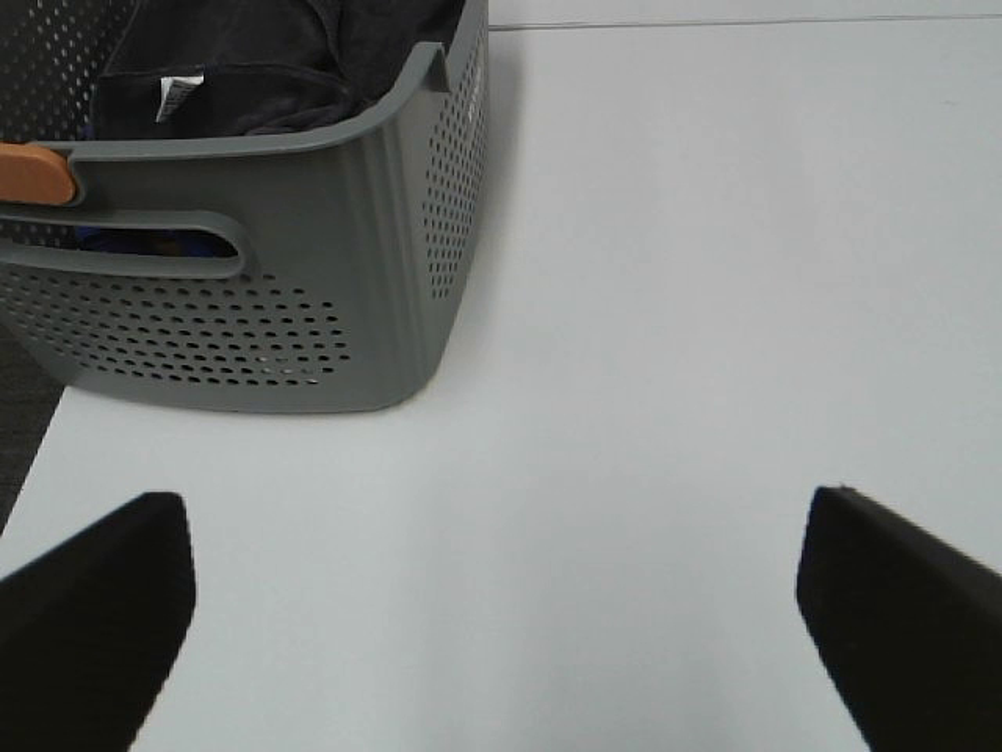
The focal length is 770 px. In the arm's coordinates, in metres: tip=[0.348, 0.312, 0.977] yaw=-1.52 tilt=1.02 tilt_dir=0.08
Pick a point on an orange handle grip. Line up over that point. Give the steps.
Orange handle grip: at (33, 173)
Where the gripper would land: below the image
Gap right in the image ≈ -0.166 m
Gap up in the image ≈ 0.169 m
Image right, in the arm's axes = (cos(yaw), sin(yaw)) = (cos(-1.52), sin(-1.52)) = (0.051, -0.999)
Image up, in the arm's axes = (-sin(yaw), cos(yaw)) = (0.999, 0.051)
Move = gap right × image right + gap up × image up = -0.166 × (0.051, -0.999) + 0.169 × (0.999, 0.051) = (0.160, 0.174) m
Target = tip + move = (0.348, 0.312) + (0.160, 0.174) = (0.508, 0.486) m
Distance to move = √(0.160² + 0.174²) = 0.236 m
Lined up before the move (within 0.02 m)? 0.236 ≥ 0.02, so no
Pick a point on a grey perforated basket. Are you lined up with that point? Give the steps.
Grey perforated basket: at (329, 267)
Where the gripper would land: below the image
Gap right in the image ≈ -0.074 m
Gap up in the image ≈ 0.178 m
Image right, in the arm's axes = (cos(yaw), sin(yaw)) = (cos(-1.52), sin(-1.52)) = (0.051, -0.999)
Image up, in the arm's axes = (-sin(yaw), cos(yaw)) = (0.999, 0.051)
Move = gap right × image right + gap up × image up = -0.074 × (0.051, -0.999) + 0.178 × (0.999, 0.051) = (0.174, 0.083) m
Target = tip + move = (0.348, 0.312) + (0.174, 0.083) = (0.522, 0.395) m
Distance to move = √(0.174² + 0.083²) = 0.193 m
Lined up (within 0.02 m)? 0.193 ≥ 0.02, so no
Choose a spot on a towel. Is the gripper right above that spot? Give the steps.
Towel: at (266, 57)
Where the gripper would land: below the image
Gap right in the image ≈ -0.146 m
Gap up in the image ≈ 0.390 m
Image right, in the arm's axes = (cos(yaw), sin(yaw)) = (cos(-1.52), sin(-1.52)) = (0.051, -0.999)
Image up, in the arm's axes = (-sin(yaw), cos(yaw)) = (0.999, 0.051)
Move = gap right × image right + gap up × image up = -0.146 × (0.051, -0.999) + 0.390 × (0.999, 0.051) = (0.382, 0.166) m
Target = tip + move = (0.348, 0.312) + (0.382, 0.166) = (0.730, 0.478) m
Distance to move = √(0.382² + 0.166²) = 0.417 m
Lined up (within 0.02 m)? 0.417 ≥ 0.02, so no
